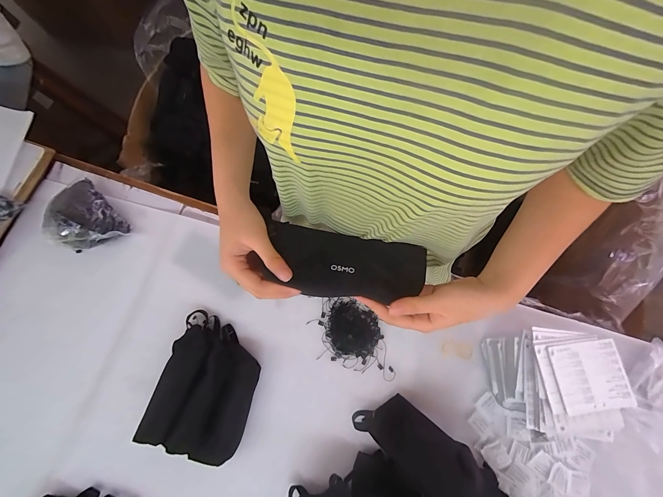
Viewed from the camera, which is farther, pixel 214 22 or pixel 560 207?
pixel 560 207

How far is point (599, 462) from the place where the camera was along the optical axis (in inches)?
18.48

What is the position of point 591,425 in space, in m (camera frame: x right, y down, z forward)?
(0.360, 0.245, 0.401)

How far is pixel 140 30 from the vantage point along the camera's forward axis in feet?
2.899

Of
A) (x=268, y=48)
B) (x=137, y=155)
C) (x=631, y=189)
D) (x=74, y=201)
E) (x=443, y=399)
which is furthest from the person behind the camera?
(x=137, y=155)

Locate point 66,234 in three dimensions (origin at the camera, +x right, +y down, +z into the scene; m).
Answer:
(-0.486, -0.026, 0.532)

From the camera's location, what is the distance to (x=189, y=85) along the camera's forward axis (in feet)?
2.977

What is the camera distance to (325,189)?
10.97 inches

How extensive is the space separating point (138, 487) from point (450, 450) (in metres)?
0.525

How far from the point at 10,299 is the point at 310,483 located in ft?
2.239

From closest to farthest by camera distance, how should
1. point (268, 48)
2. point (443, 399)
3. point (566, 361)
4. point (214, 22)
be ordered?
point (268, 48), point (214, 22), point (566, 361), point (443, 399)

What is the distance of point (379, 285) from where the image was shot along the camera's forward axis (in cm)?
34.2

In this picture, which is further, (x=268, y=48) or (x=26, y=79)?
(x=26, y=79)

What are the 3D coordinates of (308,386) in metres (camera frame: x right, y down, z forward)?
(-0.043, 0.255, 0.534)

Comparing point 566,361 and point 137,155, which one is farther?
point 137,155

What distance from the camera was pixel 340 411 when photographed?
1.709 feet

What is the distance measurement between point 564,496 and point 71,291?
3.170ft

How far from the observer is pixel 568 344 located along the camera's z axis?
421 millimetres

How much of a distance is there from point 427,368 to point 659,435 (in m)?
0.325

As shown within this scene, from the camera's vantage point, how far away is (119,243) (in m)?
0.604

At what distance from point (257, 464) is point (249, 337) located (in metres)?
0.210

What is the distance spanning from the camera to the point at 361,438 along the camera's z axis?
503 millimetres

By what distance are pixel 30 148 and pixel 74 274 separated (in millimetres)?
296
